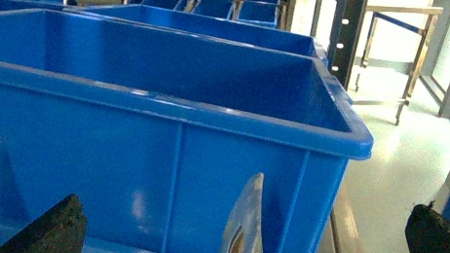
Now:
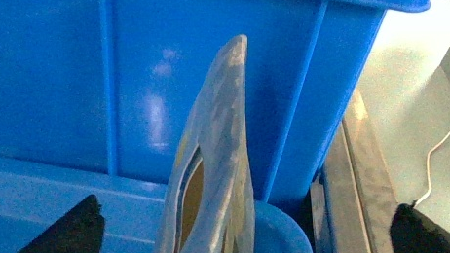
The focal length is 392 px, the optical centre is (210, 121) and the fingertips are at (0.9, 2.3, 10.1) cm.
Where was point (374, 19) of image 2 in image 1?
[340, 164]
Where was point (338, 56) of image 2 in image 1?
[317, 186]
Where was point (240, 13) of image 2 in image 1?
[257, 154]
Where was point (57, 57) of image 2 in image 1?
[140, 173]
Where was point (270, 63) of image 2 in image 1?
[275, 187]
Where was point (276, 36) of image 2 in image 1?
[279, 170]
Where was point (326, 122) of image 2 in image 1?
[313, 230]
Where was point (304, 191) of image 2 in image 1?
out of view
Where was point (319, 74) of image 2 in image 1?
[306, 197]
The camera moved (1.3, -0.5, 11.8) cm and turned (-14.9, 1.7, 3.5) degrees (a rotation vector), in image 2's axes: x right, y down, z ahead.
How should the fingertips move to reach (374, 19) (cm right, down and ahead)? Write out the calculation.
Same point in image 1: (340, 164)
Lens distortion: small
Corrected for the turn = (340, 164) rotated by (14.9, -1.7, -3.5) degrees = (327, 54)
Disparity in x = 327 - 374 = -47 px
Pixels from centre = 327 - 210 = 117 px
Depth = (focal length * move right - pixels from centre * move ahead) / disparity = (392 * 1.3 - 117 * 11.8) / (-47) = (509.6 - 1380.6) / (-47) = -871 / (-47) = 18.5 cm
Right of the camera = (x - centre x) * depth / focal length = (374 - 210) * 18.5 / 392 = 7.7 cm
Down from the camera = (y - centre y) * depth / focal length = (19 - 121) * 18.5 / 392 = -4.8 cm
From the fingertips = (right, down, depth) - fingertips = (7.7, -4.8, 18.5) - (0.9, 2.3, 10.1) = (6.8, -7.1, 8.4) cm
Is that point where the fingertips would close? no
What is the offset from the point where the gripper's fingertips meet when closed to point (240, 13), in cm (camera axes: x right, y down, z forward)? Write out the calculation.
Same point in image 1: (257, 154)
Lens distortion: small
Corrected for the turn = (257, 154) rotated by (14.9, -1.7, -3.5) degrees = (245, 49)
Disparity in y = 49 - 13 = 36 px
Pixels from centre = 49 - 121 = -72 px
Depth = (focal length * move down - pixels from centre * move ahead) / disparity = (392 * (-0.5) - (-72) * 11.8) / 36 = (-196 - (-849.6)) / 36 = 653.6 / 36 = 18.2 cm
Right of the camera = (x - centre x) * depth / focal length = (240 - 210) * 18.2 / 392 = 1.4 cm
Down from the camera = (y - centre y) * depth / focal length = (13 - 121) * 18.2 / 392 = -5.0 cm
From the fingertips = (right, down, depth) - fingertips = (1.4, -5.0, 18.2) - (0.9, 2.3, 10.1) = (0.5, -7.3, 8.1) cm
Is that point where the fingertips would close? no
